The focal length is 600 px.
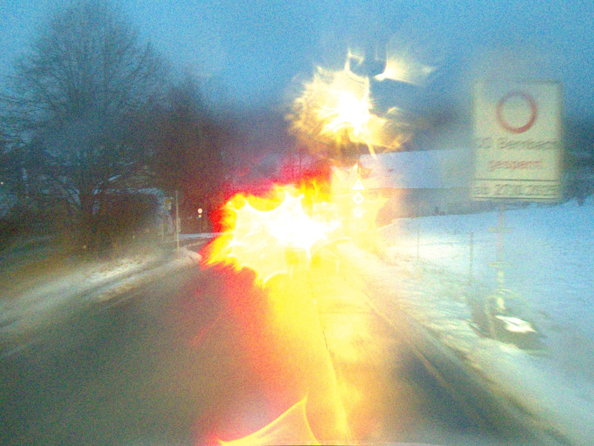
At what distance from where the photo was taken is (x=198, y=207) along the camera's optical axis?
194 feet

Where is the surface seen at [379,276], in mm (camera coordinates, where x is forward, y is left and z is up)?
(15733, -2162, -1340)

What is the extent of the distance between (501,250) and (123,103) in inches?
657

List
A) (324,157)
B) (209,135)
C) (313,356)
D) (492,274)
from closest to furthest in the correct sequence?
(313,356) → (492,274) → (324,157) → (209,135)

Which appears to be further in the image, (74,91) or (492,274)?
(74,91)

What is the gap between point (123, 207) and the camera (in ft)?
84.7

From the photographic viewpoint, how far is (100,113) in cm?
2849

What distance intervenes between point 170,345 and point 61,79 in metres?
21.6

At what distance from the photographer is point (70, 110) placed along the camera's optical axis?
28086mm

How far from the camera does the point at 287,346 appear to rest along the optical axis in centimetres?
734

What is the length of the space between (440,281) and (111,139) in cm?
1722

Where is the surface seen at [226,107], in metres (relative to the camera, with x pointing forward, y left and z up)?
(61.30, 7.20, 11.25)

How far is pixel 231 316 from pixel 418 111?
4.24m

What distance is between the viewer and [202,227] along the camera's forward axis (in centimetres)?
5936

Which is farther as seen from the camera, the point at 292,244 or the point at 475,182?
the point at 292,244

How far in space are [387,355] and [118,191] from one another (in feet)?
84.2

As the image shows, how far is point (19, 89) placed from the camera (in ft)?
93.7

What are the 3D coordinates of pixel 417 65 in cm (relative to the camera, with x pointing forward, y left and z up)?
(819, -166, 205)

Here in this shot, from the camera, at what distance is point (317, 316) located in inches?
377

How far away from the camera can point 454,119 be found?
27.1 ft

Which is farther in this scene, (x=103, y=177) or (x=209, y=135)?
(x=209, y=135)

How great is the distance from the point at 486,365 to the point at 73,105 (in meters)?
26.8

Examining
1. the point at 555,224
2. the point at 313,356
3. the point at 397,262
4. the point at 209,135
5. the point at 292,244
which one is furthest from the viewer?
the point at 209,135
